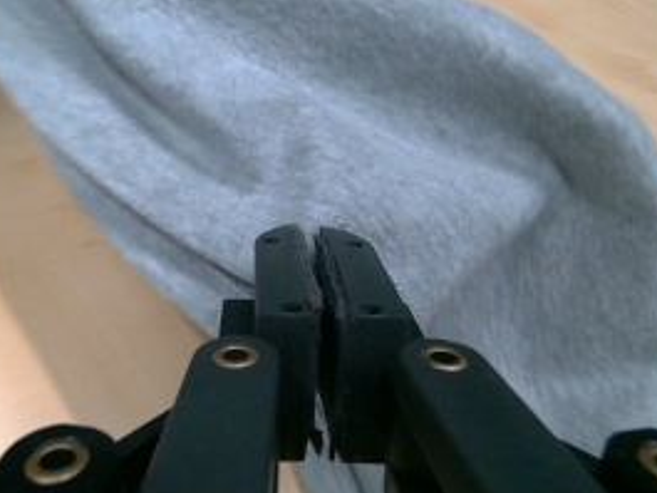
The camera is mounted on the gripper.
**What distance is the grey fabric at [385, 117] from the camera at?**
14.1cm

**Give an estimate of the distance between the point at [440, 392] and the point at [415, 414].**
0.4cm

